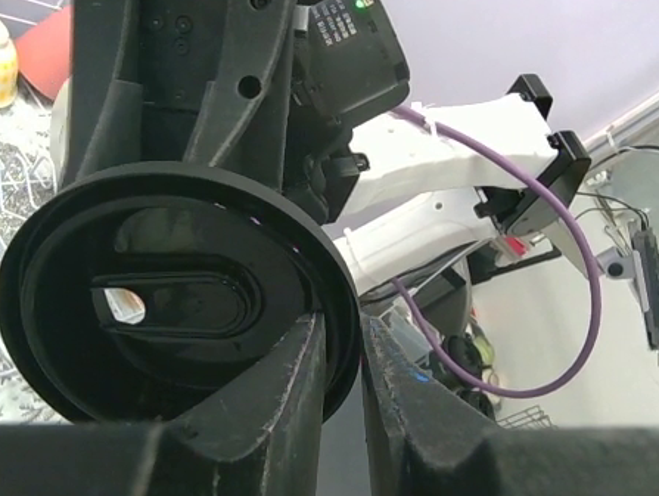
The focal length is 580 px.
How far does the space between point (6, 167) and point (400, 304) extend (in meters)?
0.624

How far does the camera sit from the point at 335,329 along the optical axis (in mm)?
143

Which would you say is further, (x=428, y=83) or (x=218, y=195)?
(x=428, y=83)

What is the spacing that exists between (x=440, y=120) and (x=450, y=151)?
0.078 feet

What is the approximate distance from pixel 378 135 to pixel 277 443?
0.345m

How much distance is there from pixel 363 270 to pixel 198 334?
0.399m

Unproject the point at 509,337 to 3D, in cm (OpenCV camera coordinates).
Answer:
(84.1, 41.7, 267.2)

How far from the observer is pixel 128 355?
16.1 cm

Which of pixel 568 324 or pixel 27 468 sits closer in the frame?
pixel 27 468

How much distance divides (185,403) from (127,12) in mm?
132

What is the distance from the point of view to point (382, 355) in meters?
0.108

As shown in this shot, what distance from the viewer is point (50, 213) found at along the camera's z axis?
130 mm

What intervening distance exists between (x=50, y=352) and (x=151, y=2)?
0.128 meters

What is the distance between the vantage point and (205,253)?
0.142 meters

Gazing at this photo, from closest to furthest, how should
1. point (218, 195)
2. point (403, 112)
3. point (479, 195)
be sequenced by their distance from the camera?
1. point (218, 195)
2. point (403, 112)
3. point (479, 195)

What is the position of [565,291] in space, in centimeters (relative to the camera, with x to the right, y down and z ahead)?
(105.6, 19.5, 254.9)

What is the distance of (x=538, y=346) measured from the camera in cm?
253.7

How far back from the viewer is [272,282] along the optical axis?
0.144 m

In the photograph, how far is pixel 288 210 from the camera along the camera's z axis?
129 mm

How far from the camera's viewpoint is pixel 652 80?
0.793m

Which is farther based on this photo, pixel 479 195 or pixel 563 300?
pixel 563 300

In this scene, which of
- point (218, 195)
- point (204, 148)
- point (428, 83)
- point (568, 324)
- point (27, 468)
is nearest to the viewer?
point (27, 468)

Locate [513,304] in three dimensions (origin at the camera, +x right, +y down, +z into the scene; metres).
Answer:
(0.881, 0.271, 2.733)
